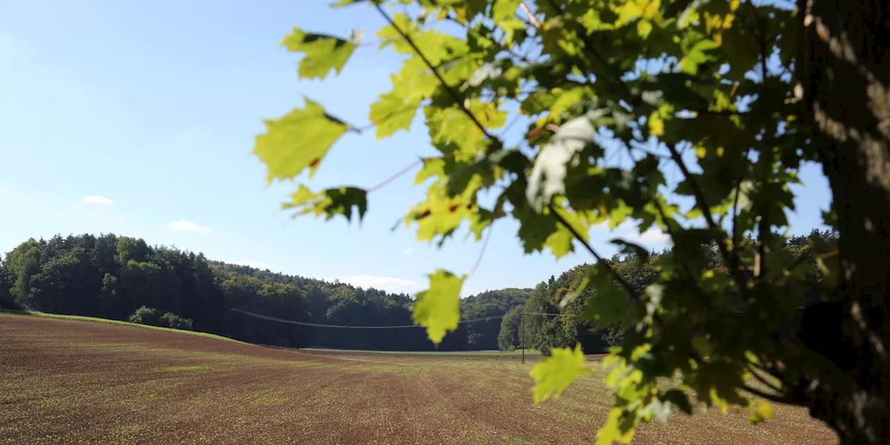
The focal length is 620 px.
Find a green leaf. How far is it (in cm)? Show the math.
Position in the image: (557, 161)
Endpoints: (531, 204), (585, 116)
Size in the image = √((585 − 531)² + (204 − 116)²) = 103 px
True size ≈ 15.9 cm
Distance from the camera = focal length × true size ÷ size in the image = 620 × 15.9 ÷ 103 = 95.7 cm
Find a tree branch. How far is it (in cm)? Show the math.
Position in the image: (709, 219)
Endpoints: (668, 142), (747, 295)
Size in the image = √((747 − 668)² + (295 − 142)²) = 172 px
True size ≈ 28.1 cm
Distance from the camera = focal length × true size ÷ size in the image = 620 × 28.1 ÷ 172 = 101.3 cm
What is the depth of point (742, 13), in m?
1.01
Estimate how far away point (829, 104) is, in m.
0.99
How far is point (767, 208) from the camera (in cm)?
103.0
